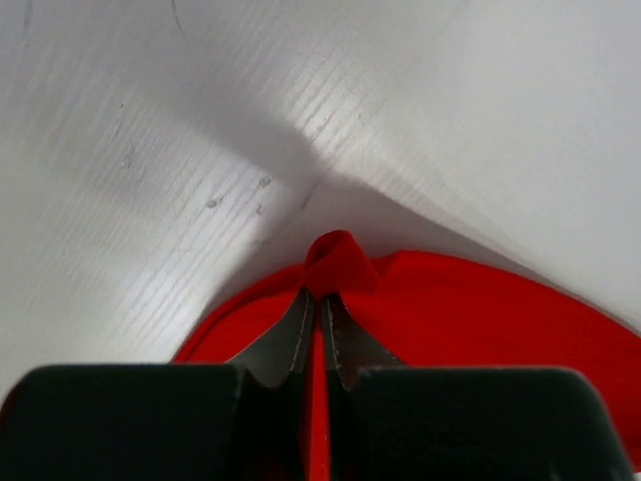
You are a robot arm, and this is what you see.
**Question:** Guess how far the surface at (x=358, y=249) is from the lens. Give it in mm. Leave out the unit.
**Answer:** 157

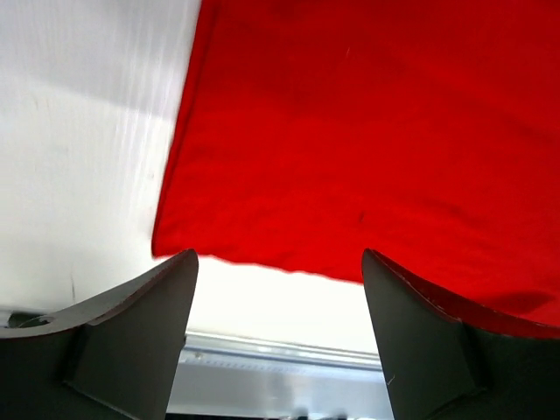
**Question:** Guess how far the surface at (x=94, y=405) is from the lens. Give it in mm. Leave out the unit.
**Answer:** 70

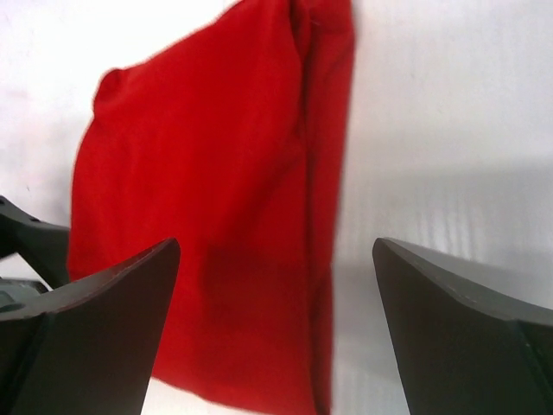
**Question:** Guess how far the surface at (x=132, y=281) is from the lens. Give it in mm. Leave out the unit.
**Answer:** 103

